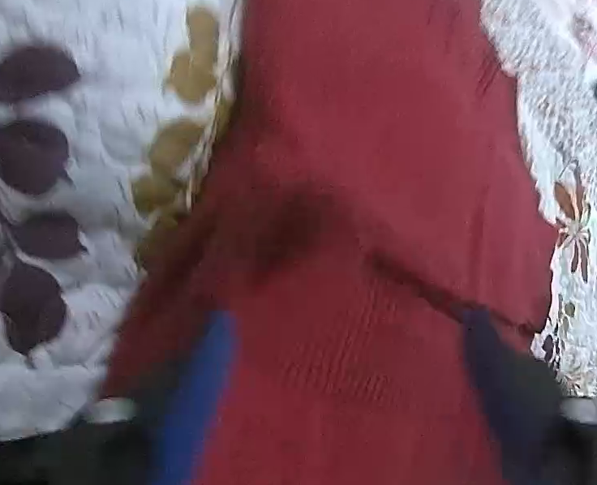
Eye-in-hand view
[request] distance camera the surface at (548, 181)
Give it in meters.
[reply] 0.553
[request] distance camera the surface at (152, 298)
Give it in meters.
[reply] 0.151
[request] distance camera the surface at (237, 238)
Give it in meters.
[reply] 0.165
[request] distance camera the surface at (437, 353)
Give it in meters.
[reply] 0.291
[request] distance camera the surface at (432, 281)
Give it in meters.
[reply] 0.281
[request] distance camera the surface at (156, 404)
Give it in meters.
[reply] 0.088
